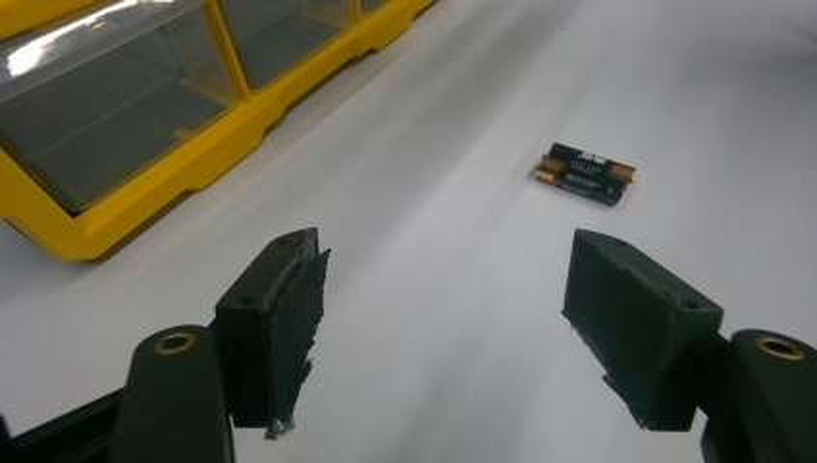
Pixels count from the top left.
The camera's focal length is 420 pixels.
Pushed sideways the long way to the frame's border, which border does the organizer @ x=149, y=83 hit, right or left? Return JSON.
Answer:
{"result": "right"}
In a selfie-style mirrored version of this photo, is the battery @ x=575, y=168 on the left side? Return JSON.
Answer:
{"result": "yes"}
